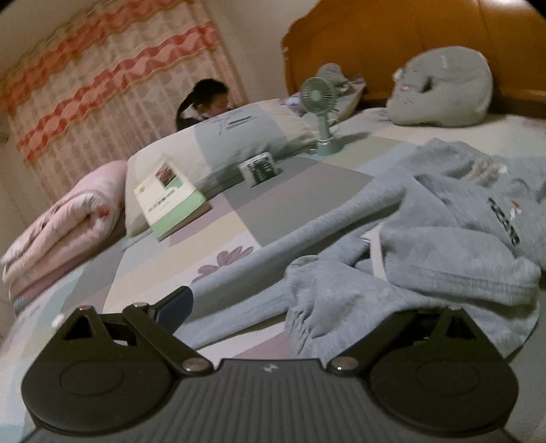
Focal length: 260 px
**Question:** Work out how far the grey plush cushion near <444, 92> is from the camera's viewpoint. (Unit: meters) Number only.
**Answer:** 0.46

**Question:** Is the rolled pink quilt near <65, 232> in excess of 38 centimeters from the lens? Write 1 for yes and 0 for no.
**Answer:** 1

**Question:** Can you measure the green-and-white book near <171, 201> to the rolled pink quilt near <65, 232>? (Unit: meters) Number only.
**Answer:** 0.53

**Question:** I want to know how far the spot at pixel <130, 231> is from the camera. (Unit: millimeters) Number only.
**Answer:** 731

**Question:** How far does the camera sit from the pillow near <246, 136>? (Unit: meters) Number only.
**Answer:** 0.72

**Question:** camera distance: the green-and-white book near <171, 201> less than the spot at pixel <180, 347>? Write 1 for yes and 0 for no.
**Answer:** 0

